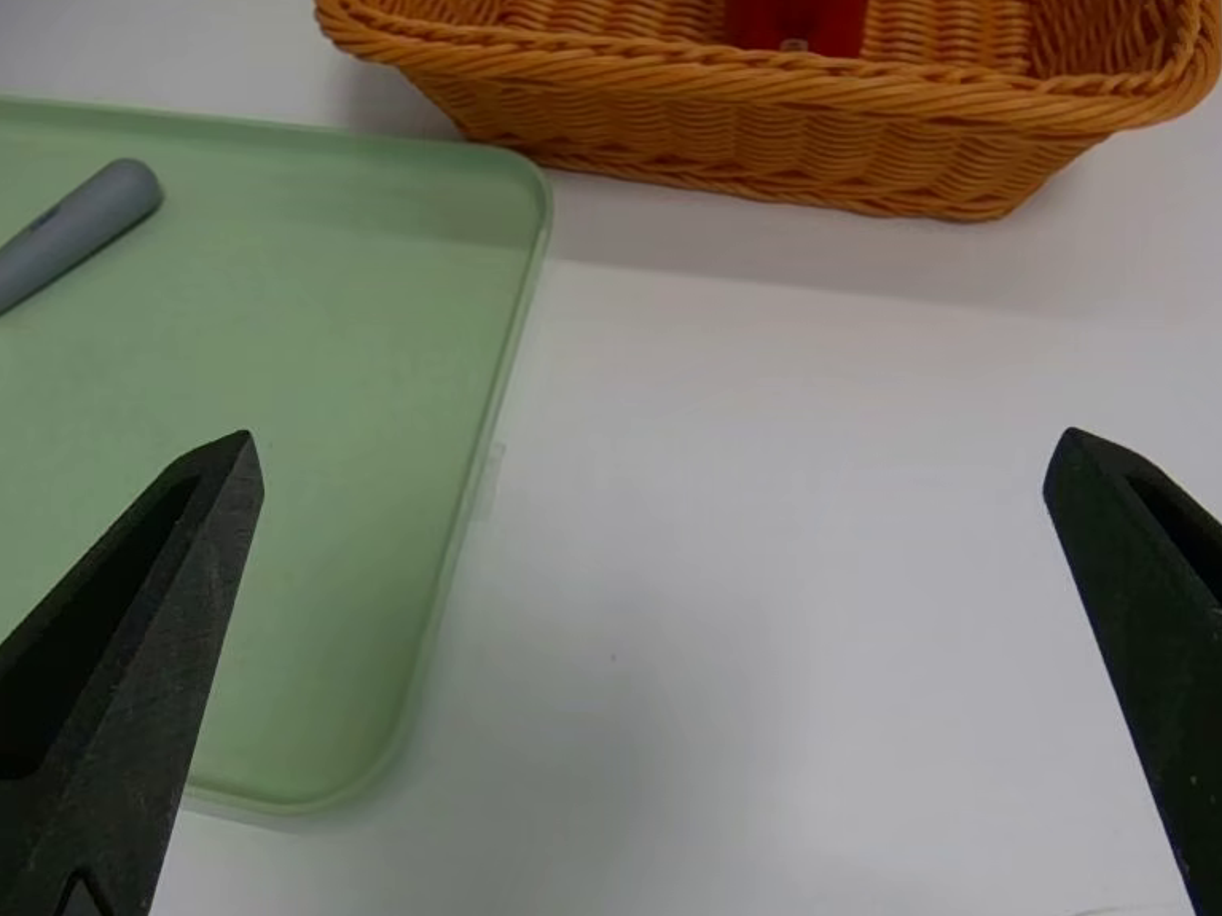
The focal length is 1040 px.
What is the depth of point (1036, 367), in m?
0.366
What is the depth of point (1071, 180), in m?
0.405
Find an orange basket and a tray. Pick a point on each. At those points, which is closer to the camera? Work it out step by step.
Orange basket: pixel (939, 140), depth ≈ 34.4 cm
Tray: pixel (301, 313), depth ≈ 39.8 cm
Compare the depths: 34.4 < 39.8
Closer to the camera: orange basket
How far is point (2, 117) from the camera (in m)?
0.458
